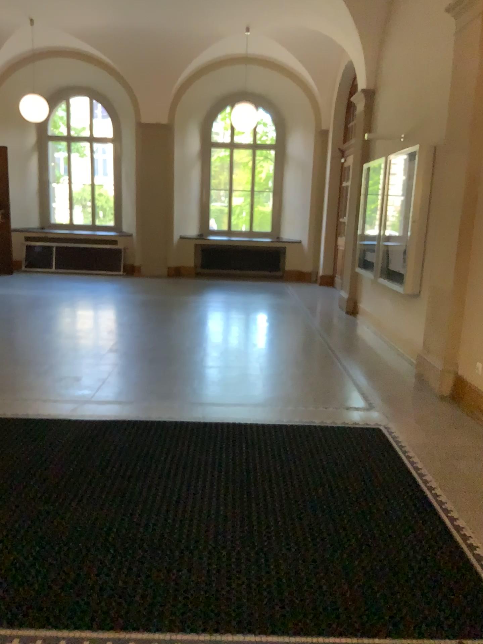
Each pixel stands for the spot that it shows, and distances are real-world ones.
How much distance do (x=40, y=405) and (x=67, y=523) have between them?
1.68 metres

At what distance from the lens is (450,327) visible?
4437mm

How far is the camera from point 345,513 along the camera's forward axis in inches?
108

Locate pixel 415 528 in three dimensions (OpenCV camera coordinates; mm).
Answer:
(847, 1005, 2649)

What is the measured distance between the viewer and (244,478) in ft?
10.1

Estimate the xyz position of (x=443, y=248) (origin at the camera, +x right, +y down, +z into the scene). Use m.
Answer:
(1.72, -0.62, 4.62)

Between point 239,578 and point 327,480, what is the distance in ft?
3.28

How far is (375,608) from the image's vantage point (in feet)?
6.86

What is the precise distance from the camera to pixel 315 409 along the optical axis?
417cm

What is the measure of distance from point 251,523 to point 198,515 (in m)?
0.27

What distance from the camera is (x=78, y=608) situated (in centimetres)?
204

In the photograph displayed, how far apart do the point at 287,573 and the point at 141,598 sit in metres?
0.60

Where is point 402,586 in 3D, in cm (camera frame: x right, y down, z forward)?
(66, 108, 223)

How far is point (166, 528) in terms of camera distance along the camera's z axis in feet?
8.42

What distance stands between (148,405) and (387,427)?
70.2 inches

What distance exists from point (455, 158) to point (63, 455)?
3.74 m

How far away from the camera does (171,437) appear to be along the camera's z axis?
3588 millimetres

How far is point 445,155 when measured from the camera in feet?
15.2
